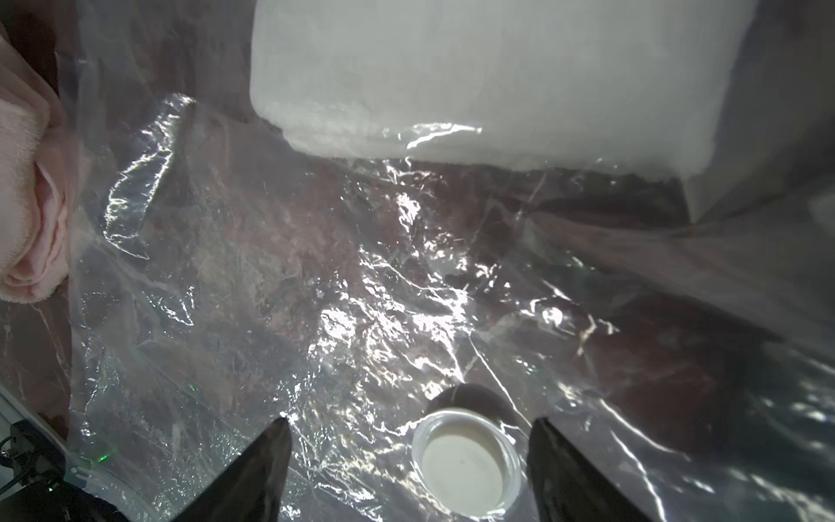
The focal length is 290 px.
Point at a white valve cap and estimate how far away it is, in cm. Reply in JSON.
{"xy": [466, 466], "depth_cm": 15.8}
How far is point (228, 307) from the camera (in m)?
0.206
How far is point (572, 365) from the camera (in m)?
0.137
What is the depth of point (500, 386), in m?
0.150
